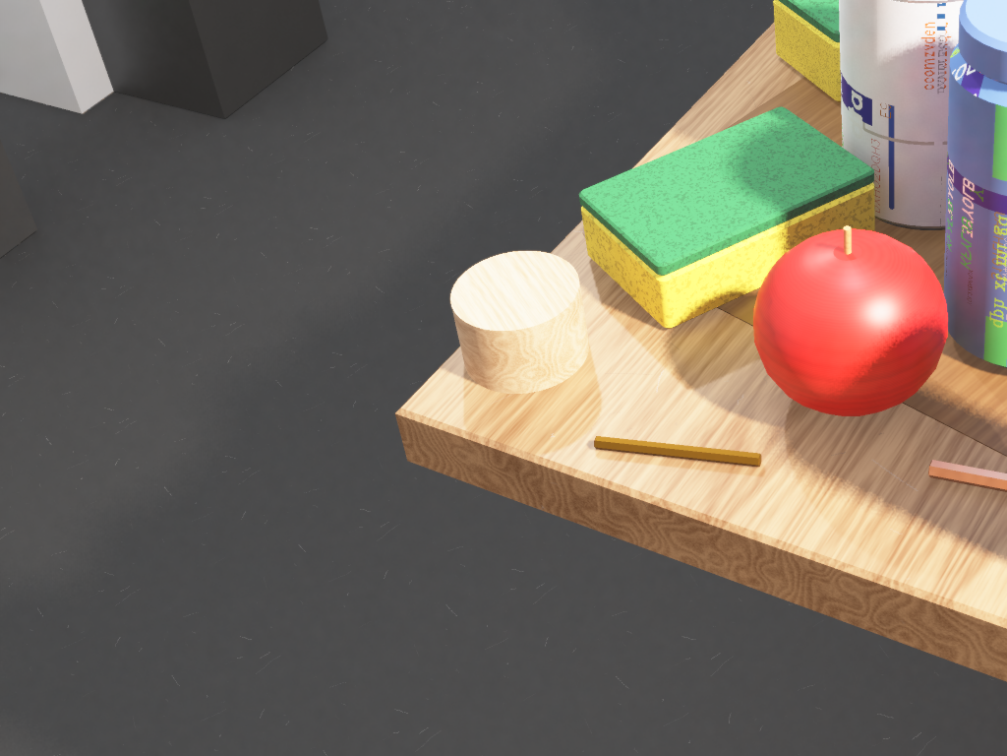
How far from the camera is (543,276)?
0.626 m

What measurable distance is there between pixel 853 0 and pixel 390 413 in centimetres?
105.9

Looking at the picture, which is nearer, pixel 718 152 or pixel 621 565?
pixel 718 152

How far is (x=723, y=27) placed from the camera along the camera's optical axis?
6.961 feet

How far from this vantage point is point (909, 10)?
0.596 meters

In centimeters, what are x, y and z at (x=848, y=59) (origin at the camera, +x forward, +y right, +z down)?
(63.6, 13.6, -12.5)

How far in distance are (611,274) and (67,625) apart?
0.958 m

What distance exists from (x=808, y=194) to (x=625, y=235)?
0.074 m

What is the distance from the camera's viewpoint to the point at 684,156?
26.41 inches

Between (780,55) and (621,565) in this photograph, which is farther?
(621,565)

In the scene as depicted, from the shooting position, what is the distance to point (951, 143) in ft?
1.813

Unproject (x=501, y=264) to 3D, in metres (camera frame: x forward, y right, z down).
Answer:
(0.636, -0.001, -0.045)

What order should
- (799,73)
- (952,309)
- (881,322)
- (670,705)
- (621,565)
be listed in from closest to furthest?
(881,322), (952,309), (799,73), (670,705), (621,565)

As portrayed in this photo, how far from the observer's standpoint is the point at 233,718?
1.358m

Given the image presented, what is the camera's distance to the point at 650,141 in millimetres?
1938

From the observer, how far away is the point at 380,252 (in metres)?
1.848

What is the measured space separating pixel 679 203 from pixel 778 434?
0.113 m

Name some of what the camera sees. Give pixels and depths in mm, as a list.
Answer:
- sponge [723, 213]: 636 mm
- cylinder [520, 321]: 607 mm
